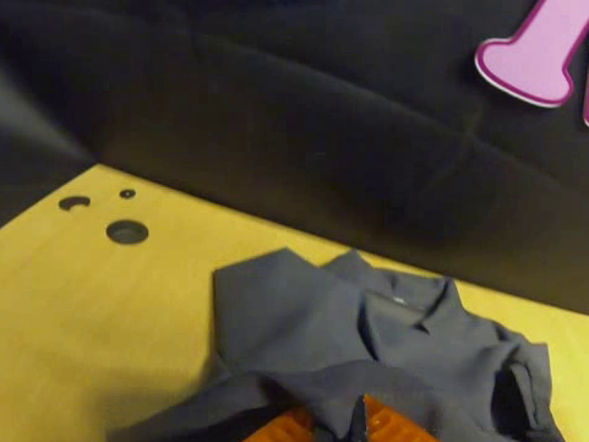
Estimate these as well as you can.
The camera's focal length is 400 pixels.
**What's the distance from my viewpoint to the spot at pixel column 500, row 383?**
about 0.329 m

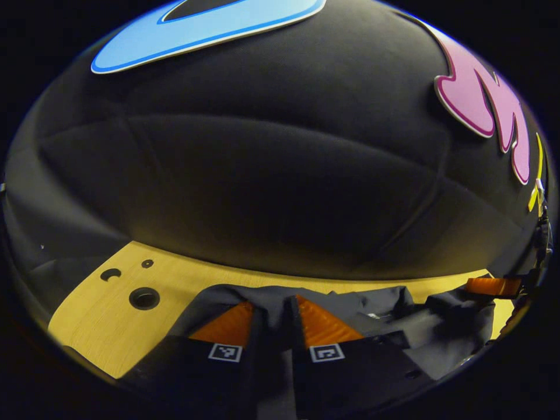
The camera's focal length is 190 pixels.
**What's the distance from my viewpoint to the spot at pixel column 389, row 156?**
about 0.132 m

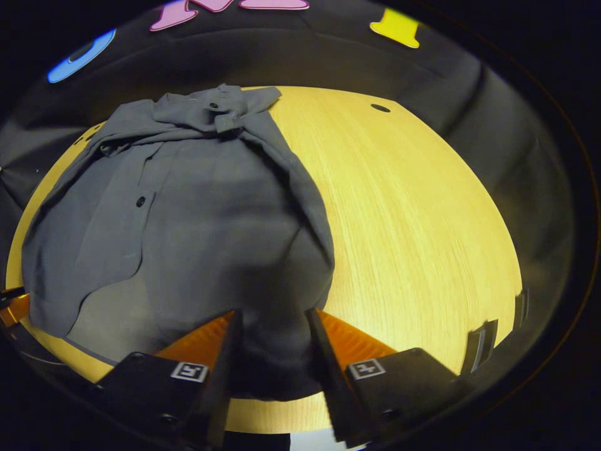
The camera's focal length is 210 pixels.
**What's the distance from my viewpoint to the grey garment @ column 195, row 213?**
about 0.181 m

